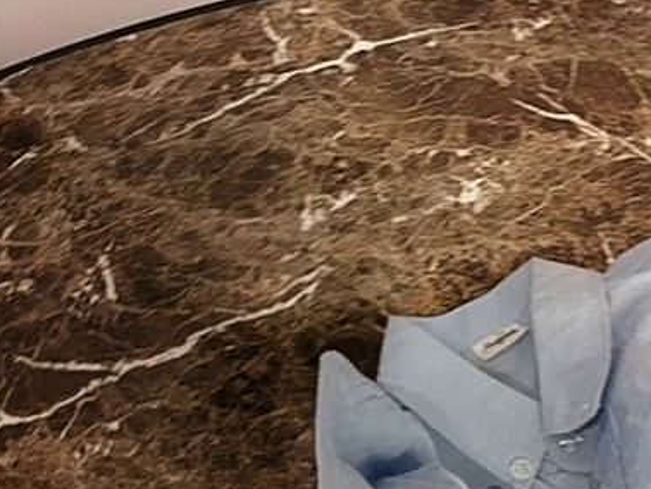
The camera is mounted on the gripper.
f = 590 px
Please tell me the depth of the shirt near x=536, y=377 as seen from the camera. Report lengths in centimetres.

31.1cm

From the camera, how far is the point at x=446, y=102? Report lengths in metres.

0.442m

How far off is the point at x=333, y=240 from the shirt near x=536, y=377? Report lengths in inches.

6.4in

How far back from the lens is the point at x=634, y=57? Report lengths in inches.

17.8in

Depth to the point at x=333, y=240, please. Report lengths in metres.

0.400m

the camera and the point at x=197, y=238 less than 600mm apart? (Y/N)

Y

